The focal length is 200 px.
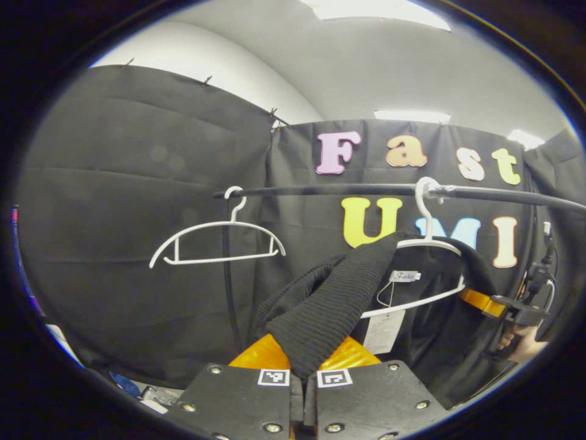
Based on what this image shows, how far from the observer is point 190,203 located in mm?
917

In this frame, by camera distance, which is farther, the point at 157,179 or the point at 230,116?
the point at 230,116

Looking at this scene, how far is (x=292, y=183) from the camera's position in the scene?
4.264 ft

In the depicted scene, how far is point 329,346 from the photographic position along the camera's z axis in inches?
3.32

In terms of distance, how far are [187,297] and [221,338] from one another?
15.56 inches

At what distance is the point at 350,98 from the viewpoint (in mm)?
2426

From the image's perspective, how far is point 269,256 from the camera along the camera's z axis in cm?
117.4

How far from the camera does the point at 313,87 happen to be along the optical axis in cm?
229.1

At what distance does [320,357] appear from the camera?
0.251ft

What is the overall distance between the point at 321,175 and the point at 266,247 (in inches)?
24.94

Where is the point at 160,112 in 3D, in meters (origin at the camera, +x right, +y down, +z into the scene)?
(-0.731, -0.666, 0.719)

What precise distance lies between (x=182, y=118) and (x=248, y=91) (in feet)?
3.217

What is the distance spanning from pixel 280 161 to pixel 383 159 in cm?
72.2

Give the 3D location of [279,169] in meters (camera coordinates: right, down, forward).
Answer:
(-0.095, -0.407, 1.343)

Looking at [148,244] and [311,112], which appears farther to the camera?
[311,112]

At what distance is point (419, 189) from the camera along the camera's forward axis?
0.236 meters

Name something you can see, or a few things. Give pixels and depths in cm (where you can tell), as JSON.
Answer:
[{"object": "thin black pole", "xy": [227, 293], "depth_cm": 54.9}, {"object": "empty white hanger", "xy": [217, 241]}, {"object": "black rail", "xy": [492, 195]}, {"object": "black knit garment", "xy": [333, 293], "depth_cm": 12.7}]

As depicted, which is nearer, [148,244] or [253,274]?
[148,244]
